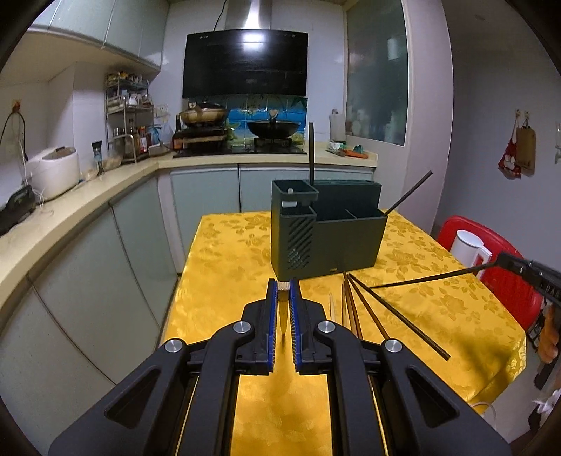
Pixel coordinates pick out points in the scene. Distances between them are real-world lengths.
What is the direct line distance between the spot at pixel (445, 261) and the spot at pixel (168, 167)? 47.3 in
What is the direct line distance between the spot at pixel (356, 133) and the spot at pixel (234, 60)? 38.4 in
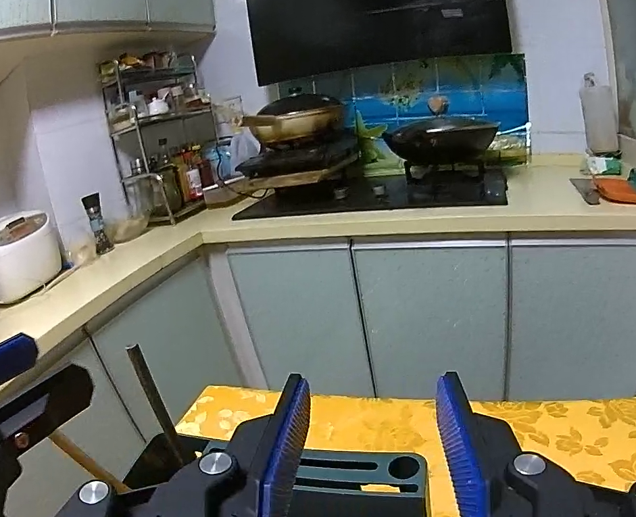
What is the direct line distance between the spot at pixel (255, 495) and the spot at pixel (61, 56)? 56.8 in
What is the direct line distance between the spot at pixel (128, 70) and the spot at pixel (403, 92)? 36.6 in
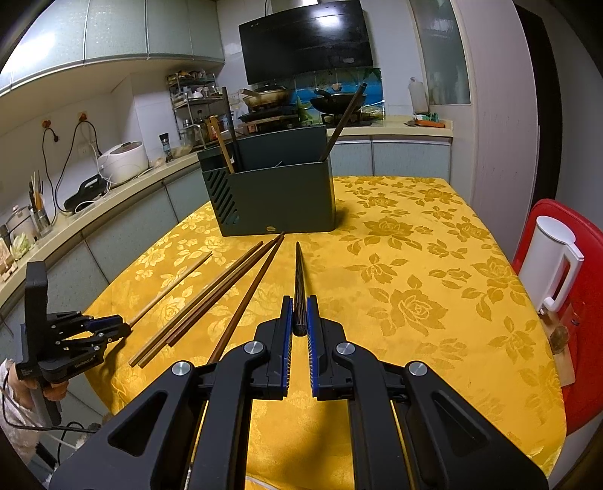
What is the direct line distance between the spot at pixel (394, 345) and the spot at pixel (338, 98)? 45.9 in
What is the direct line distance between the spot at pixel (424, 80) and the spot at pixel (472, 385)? 64.3 in
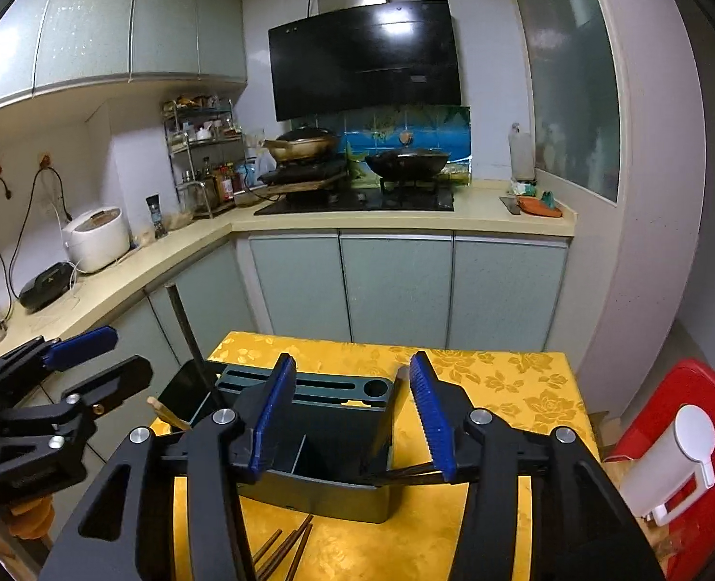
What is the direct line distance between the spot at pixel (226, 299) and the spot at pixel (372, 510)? 39.9 in
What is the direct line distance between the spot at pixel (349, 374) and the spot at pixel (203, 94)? 58.4 in
